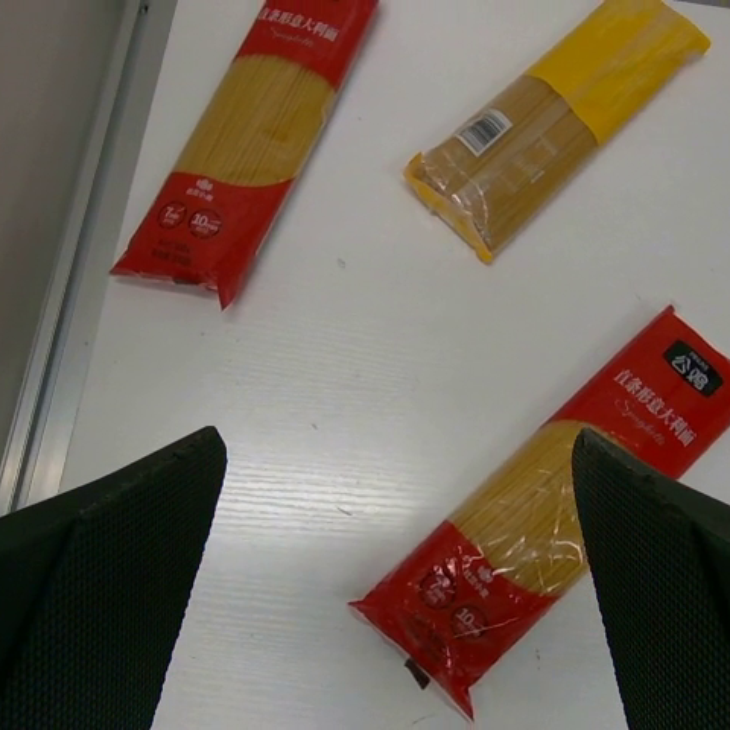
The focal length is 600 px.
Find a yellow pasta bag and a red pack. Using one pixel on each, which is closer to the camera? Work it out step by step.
Yellow pasta bag: at (495, 174), depth ≈ 41.5 cm
Red pack: at (498, 563), depth ≈ 34.5 cm
Depths: 34.5 < 41.5
Answer: red pack
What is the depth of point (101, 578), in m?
0.095
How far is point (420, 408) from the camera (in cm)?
39.5
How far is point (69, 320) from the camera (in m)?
0.408
